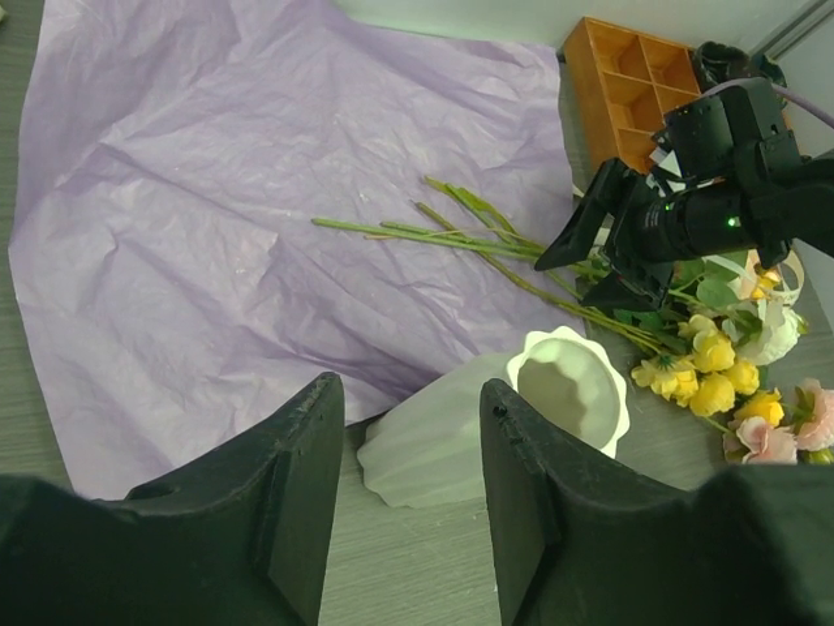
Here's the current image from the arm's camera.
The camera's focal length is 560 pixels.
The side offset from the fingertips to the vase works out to 4 millimetres to the right.
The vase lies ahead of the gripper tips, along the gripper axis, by 78 millimetres.
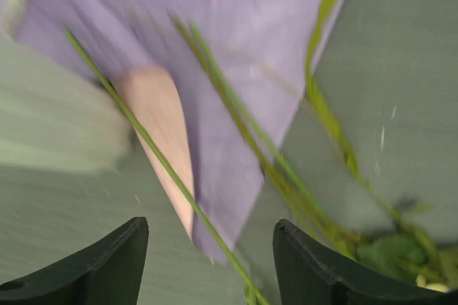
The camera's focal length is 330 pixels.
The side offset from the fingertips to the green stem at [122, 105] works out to 80 millimetres to the left.
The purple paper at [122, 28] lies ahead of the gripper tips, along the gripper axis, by 236 millimetres.
